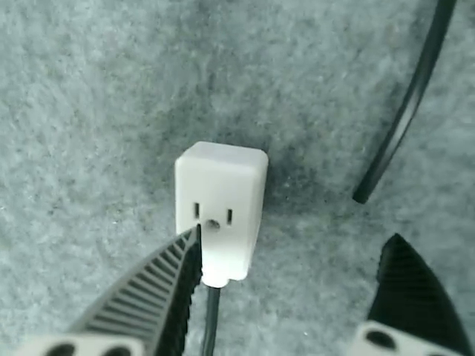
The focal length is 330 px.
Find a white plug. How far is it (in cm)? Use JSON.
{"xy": [220, 178], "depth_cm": 11.6}
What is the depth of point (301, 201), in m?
0.135
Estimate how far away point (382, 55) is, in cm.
11.7
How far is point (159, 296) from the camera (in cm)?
8.9
